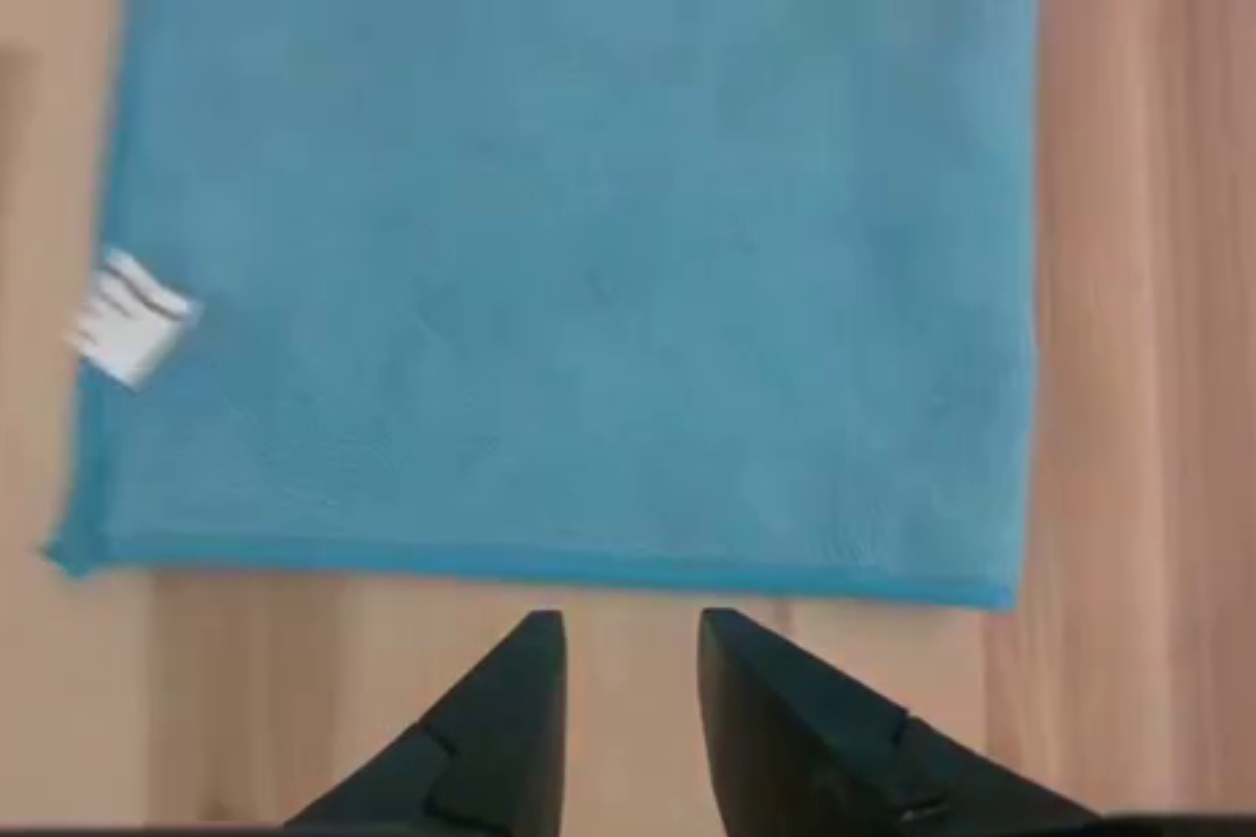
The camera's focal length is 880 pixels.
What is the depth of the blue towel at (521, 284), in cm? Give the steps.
Actual size ≈ 20.0 cm
Opposite edges: (101, 268), (1029, 304)
Size in pixels = sqrt((1029 - 101)^2 + (304 - 268)^2) = 929 px
Distance from the camera = focal length * actual size / size in pixels = 880 * 20.0 / 929 = 18.9 cm
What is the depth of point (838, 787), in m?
0.067
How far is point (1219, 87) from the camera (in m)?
0.205
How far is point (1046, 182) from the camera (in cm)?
19.9
